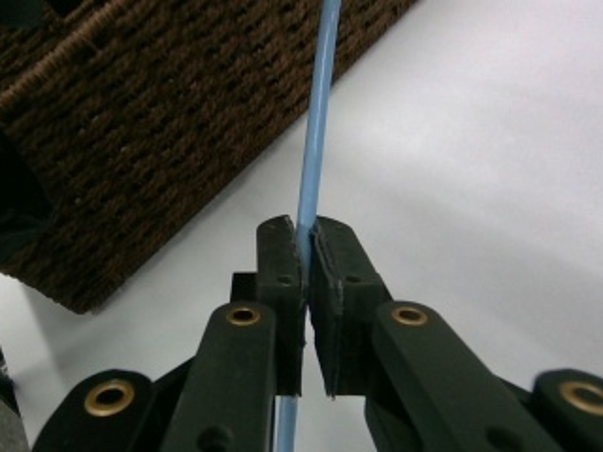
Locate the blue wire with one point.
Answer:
(319, 113)

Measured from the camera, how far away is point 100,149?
19.9 centimetres

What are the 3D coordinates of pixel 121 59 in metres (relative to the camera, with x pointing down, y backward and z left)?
(-0.078, -0.185, 0.085)

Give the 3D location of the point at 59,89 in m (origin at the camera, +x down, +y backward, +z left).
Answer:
(-0.061, -0.173, 0.108)

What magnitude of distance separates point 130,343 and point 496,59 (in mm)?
265

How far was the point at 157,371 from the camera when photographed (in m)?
0.21

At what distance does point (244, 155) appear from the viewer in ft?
0.84

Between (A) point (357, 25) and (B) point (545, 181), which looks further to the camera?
(A) point (357, 25)

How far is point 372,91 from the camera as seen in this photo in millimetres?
268

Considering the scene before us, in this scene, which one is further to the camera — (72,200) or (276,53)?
(276,53)

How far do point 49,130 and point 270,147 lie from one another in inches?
5.26

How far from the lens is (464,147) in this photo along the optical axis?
21.9cm

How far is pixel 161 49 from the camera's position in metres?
0.19

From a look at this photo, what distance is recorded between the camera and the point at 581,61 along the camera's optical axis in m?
0.22

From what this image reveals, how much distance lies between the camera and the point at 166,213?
0.784 feet

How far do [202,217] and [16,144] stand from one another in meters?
0.11

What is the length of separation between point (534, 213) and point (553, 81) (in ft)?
0.27

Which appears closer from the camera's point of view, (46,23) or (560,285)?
(560,285)
